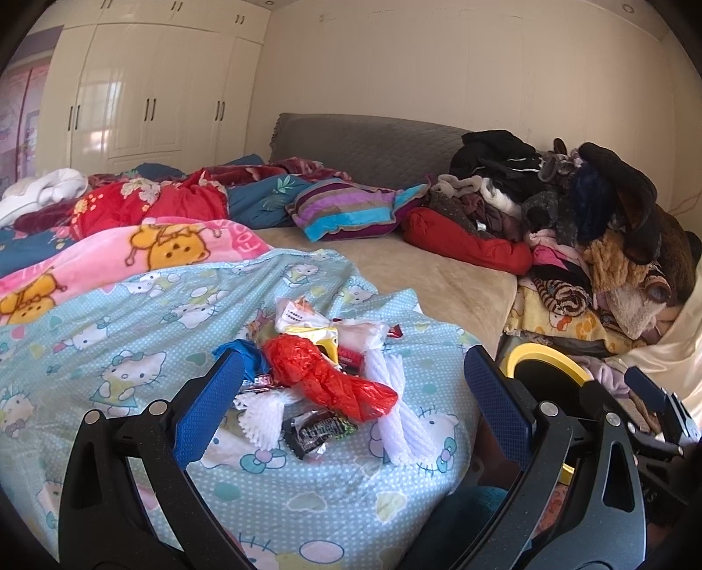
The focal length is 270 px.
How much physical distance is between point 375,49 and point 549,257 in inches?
80.67

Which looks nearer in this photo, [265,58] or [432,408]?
[432,408]

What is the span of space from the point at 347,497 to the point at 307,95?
2.73 m

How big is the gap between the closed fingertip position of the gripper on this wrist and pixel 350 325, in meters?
0.25

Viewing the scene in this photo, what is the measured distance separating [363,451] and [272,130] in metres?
2.90

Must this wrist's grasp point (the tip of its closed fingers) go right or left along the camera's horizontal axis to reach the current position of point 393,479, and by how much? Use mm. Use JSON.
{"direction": "right", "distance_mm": 43}

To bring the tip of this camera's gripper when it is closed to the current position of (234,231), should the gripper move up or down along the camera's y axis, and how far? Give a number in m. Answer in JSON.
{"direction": "up", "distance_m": 0.154}

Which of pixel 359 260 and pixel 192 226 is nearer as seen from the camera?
pixel 192 226

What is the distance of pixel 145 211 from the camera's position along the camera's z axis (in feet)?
1.91

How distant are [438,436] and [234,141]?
10.569 feet

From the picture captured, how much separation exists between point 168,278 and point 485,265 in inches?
37.66

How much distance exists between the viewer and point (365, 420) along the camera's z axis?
0.852 feet

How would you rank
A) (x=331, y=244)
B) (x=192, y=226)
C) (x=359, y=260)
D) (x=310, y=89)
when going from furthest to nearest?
(x=310, y=89) > (x=331, y=244) > (x=359, y=260) > (x=192, y=226)

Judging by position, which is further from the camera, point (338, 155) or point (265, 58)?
point (265, 58)

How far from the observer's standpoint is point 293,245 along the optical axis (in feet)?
2.62

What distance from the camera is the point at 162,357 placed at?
0.955 ft

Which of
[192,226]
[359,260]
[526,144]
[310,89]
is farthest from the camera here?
[310,89]

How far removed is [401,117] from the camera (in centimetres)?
171.6

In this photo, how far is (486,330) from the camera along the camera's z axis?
0.53m

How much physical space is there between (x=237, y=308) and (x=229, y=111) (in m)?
2.91

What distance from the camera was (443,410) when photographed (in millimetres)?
308

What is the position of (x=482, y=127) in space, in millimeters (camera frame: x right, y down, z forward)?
(876, -1012, 1433)

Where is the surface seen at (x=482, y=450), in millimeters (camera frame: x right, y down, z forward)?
(191, 248, 300)

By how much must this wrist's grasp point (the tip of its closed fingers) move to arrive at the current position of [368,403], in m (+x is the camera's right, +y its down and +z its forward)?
(0.018, 0.085, 0.112)

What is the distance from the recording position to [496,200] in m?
0.93

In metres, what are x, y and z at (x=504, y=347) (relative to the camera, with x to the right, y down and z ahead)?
(0.571, 0.254, 0.865)

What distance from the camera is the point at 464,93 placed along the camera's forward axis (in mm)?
1411
